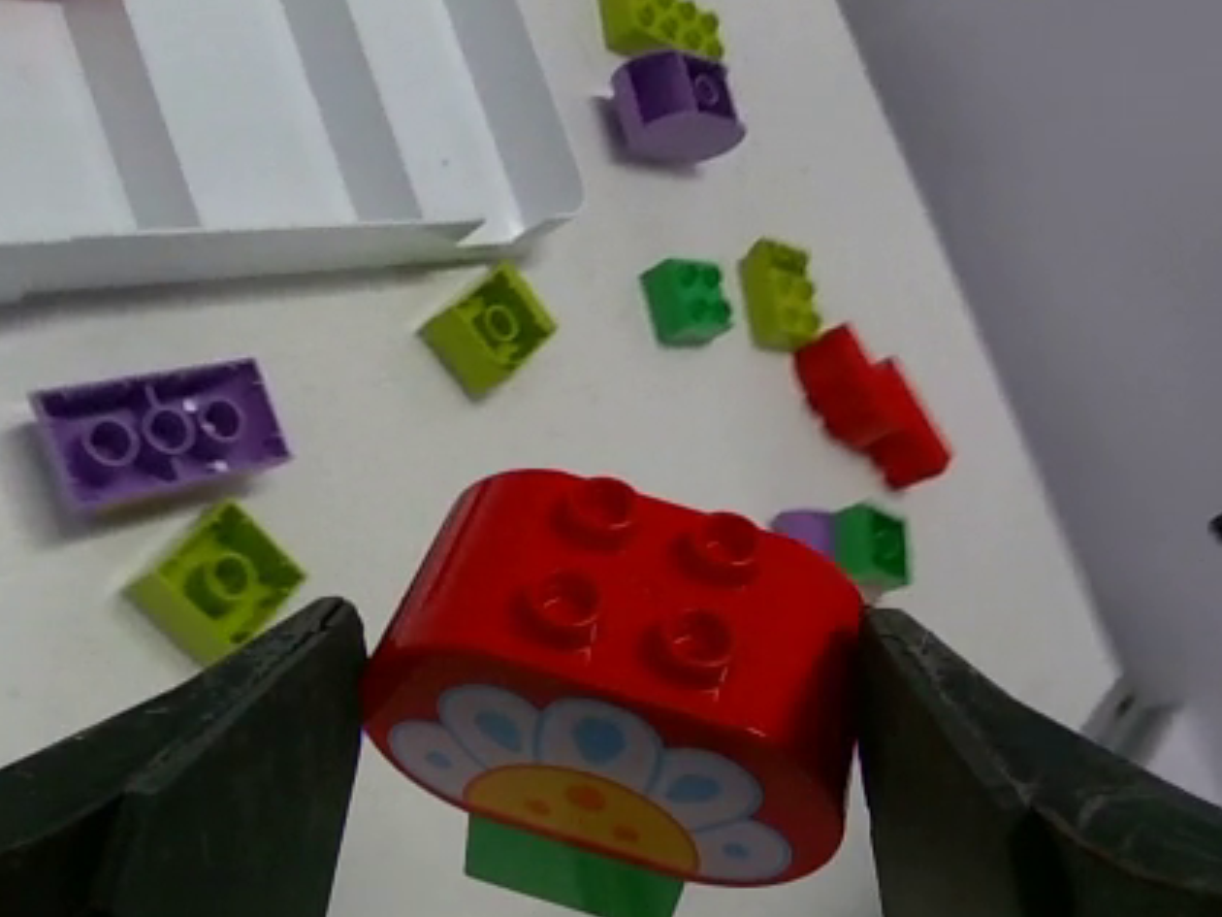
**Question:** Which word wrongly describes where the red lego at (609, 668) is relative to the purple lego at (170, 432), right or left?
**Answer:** Left.

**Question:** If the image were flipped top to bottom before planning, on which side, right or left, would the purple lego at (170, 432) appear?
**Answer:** Left.

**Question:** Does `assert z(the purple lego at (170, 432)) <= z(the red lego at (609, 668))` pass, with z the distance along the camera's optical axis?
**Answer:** No.

